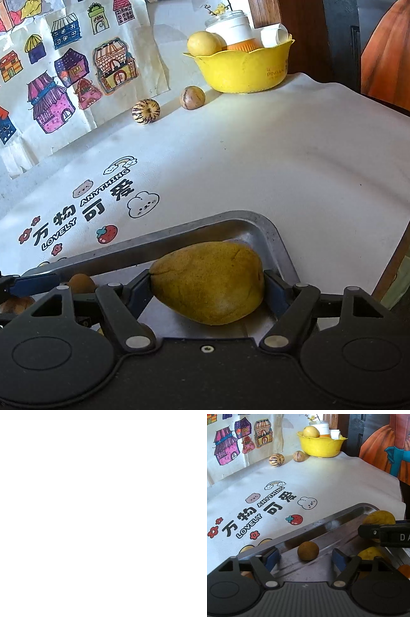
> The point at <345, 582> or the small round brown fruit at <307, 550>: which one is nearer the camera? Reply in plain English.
Looking at the point at <345, 582> and the small round brown fruit at <307, 550>, the camera sits closer to the point at <345, 582>.
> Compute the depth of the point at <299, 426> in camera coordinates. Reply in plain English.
The point at <299, 426> lies at roughly 420mm from the camera.
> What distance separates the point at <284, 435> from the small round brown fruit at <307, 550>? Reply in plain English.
The Euclidean distance from the point at <284, 435> to the small round brown fruit at <307, 550> measures 460mm.
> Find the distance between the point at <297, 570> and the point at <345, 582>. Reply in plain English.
The point at <345, 582> lies at a distance from the point at <297, 570> of about 105mm.
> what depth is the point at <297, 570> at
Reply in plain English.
In this image, the depth of the point at <297, 570> is roughly 150mm.
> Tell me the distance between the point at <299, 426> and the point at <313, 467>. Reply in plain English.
The real-world distance between the point at <299, 426> and the point at <313, 467> is approximately 260mm.
